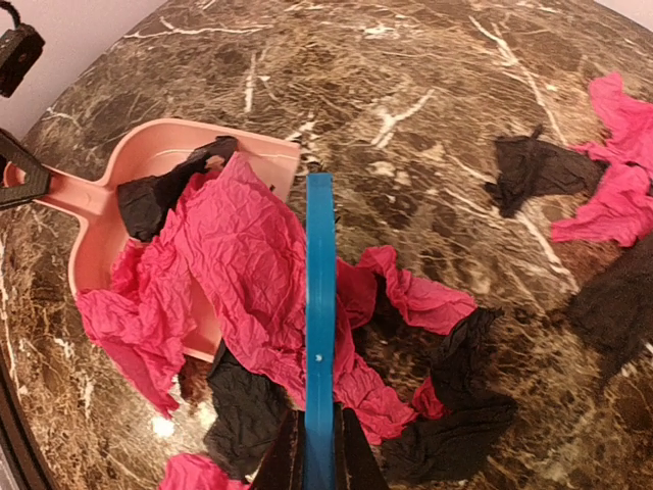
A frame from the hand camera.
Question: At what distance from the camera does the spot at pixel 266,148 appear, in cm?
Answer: 22.2 centimetres

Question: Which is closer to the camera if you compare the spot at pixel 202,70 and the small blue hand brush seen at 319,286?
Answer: the small blue hand brush seen at 319,286

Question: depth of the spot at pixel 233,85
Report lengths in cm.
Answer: 28.3 centimetres

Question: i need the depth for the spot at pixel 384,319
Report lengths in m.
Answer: 0.176 metres

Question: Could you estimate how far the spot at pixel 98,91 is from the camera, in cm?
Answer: 35.7 centimetres

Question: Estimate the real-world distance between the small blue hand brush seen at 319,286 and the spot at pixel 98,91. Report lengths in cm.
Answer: 43.9 centimetres

